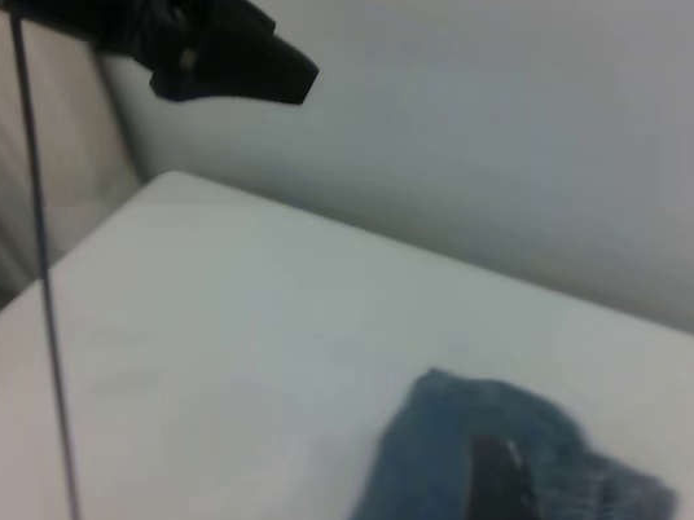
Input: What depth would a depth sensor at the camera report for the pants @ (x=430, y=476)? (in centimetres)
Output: As far as I can tell, the pants @ (x=430, y=476) are 69.5 cm from the camera.
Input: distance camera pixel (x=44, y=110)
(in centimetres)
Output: Relative to the camera, pixel (x=44, y=110) sits at a depth of 111.6 cm.
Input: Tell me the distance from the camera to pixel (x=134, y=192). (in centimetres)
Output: Pixel (x=134, y=192) lies at roughly 133.8 cm from the camera.
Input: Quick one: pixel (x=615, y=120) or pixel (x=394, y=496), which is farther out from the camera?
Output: Ranking pixel (x=394, y=496) and pixel (x=615, y=120) by depth, the farther comes out as pixel (x=615, y=120).
